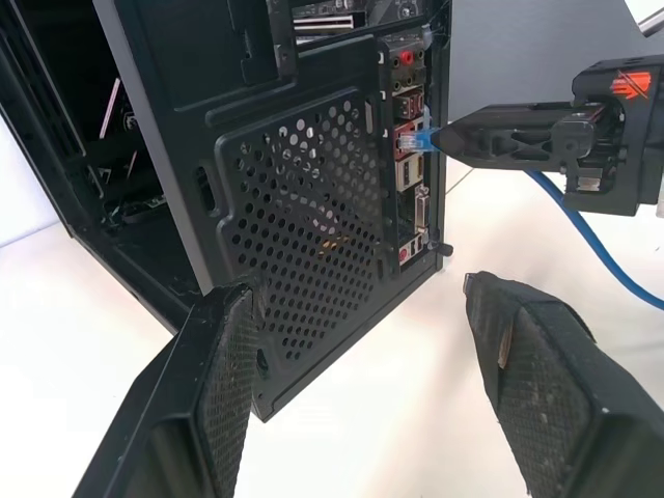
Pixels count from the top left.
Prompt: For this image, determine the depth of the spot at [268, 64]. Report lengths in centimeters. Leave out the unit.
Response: 16.4

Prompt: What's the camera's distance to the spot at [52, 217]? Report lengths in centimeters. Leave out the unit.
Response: 47.0

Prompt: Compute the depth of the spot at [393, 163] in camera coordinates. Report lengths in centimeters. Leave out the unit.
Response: 24.6

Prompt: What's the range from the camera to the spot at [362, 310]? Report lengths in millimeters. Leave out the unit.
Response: 277

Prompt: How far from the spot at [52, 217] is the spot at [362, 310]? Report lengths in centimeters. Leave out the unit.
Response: 40.5

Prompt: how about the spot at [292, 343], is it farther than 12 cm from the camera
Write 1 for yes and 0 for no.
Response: 1

